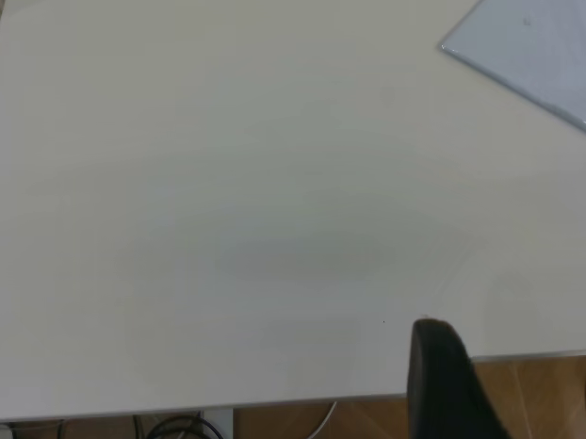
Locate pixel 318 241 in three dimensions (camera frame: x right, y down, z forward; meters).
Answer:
(0.023, 0.020, 0.508)

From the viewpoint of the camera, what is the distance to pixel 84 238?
0.518 meters

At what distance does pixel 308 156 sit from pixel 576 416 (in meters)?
1.055

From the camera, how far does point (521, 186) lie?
52.4 centimetres

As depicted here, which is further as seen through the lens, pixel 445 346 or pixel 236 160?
pixel 236 160

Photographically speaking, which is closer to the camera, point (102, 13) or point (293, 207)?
point (293, 207)

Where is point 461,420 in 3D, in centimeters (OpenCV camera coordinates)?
(2.5, 3.0, 8.5)

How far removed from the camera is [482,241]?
0.503 m

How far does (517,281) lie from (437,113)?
0.179 m

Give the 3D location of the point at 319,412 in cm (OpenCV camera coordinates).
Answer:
(5.8, 41.6, 124.0)

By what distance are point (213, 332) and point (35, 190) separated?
21.9cm

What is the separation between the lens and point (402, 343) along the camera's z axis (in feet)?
1.534

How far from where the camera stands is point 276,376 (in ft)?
1.508

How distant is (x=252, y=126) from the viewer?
56.3cm

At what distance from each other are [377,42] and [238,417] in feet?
2.971

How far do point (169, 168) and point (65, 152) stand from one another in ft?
0.333

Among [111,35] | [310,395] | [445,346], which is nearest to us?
[445,346]

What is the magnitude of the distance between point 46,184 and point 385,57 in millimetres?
352

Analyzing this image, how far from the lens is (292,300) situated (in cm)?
48.6

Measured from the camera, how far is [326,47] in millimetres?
602

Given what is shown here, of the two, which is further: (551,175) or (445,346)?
(551,175)

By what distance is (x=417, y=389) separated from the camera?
0.347ft

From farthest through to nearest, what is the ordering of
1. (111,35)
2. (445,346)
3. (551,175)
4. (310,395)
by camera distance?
(111,35) > (551,175) > (310,395) > (445,346)
